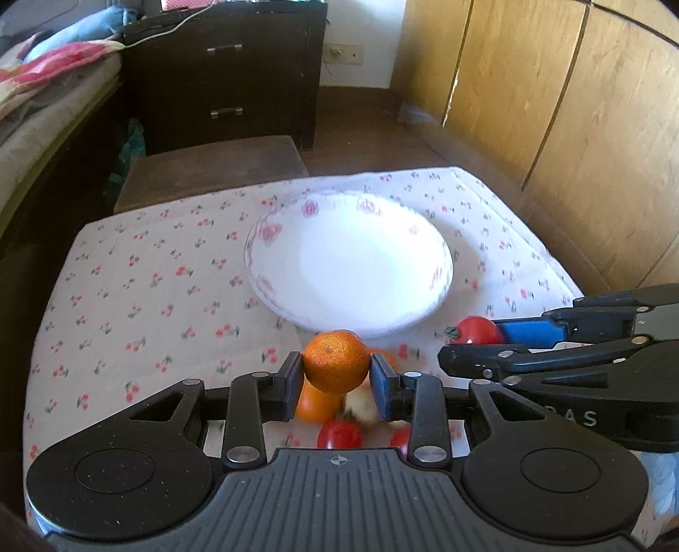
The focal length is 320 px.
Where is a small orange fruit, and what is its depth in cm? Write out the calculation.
Location: (335, 359)
Opposite edges: (330, 331), (343, 393)
Apparent size = √((343 - 330)² + (393 - 331)²) = 63 px
Physical size ≈ 3.0 cm
Distance = focal length × physical size / apparent size = 320 × 3.0 / 63 = 15.2 cm
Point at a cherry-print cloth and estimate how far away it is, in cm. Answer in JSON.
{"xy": [154, 303], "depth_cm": 25.6}
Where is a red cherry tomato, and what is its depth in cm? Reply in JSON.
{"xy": [338, 434], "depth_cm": 18.1}
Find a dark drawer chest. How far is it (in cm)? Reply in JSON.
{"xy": [239, 71], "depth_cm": 70.5}
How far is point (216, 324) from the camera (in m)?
0.251
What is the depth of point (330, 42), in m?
1.024
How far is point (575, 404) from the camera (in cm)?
7.9
